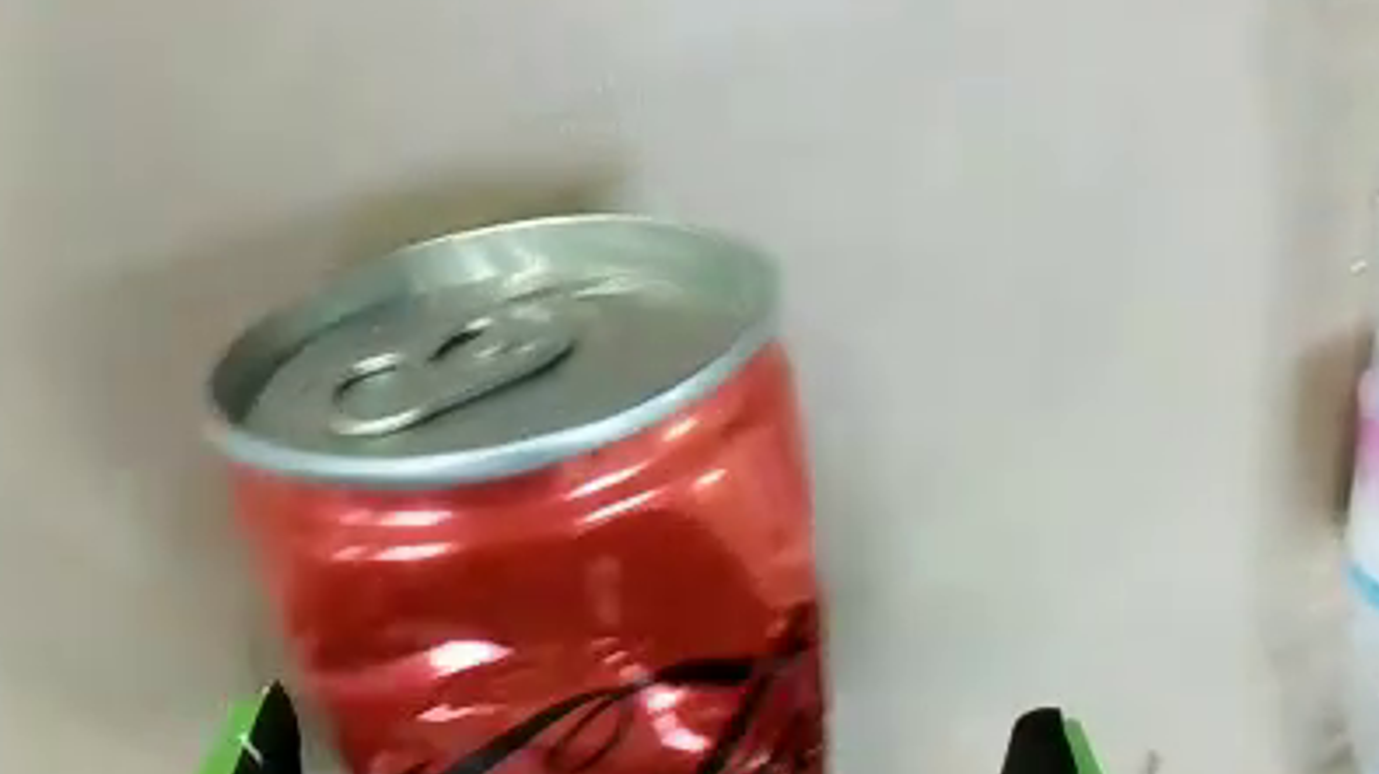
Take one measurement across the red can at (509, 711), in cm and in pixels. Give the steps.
Real size: about 4.9 cm
Endpoints: (339, 735), (821, 670)
Apparent size = sqrt((821 - 339)^2 + (735 - 670)^2) = 486 px
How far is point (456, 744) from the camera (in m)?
0.120
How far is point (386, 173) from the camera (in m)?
0.133
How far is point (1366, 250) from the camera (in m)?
0.169
